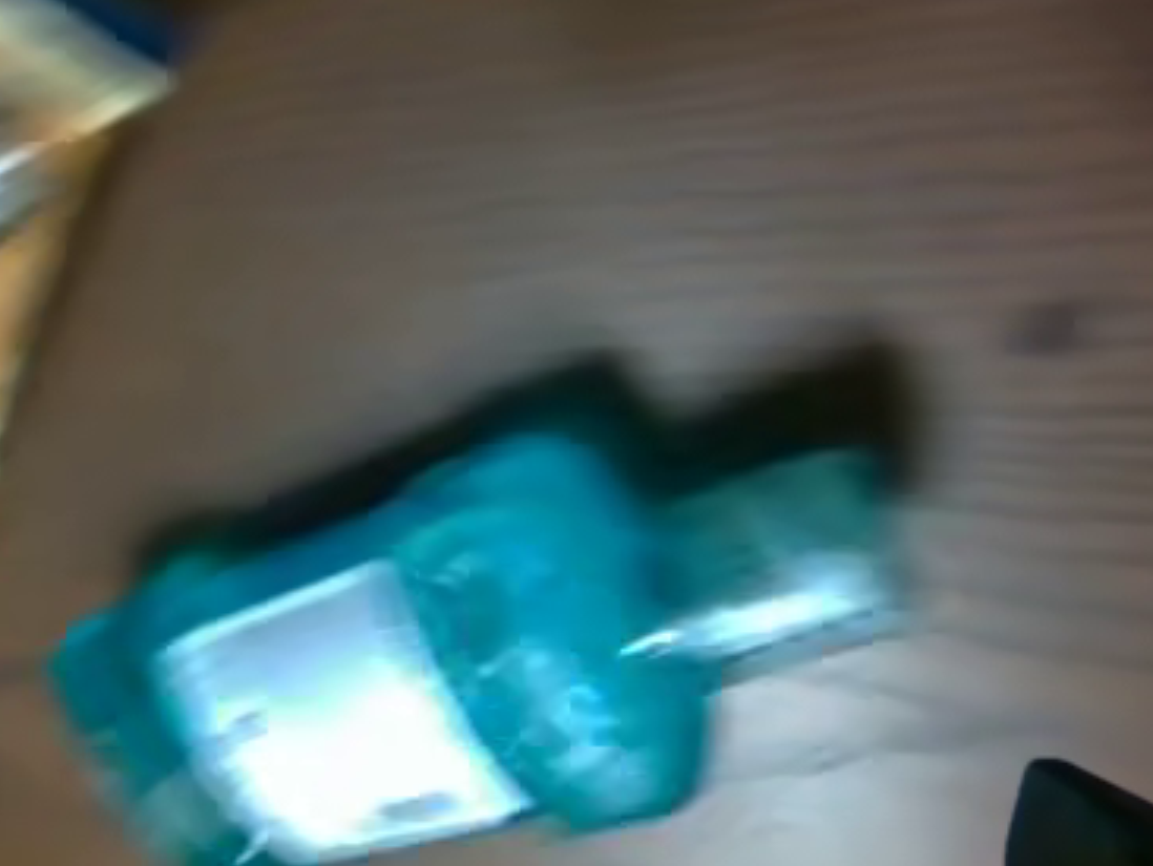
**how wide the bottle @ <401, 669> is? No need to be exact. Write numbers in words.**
Eight centimetres.

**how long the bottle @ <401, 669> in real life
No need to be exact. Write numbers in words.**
Sixteen centimetres.

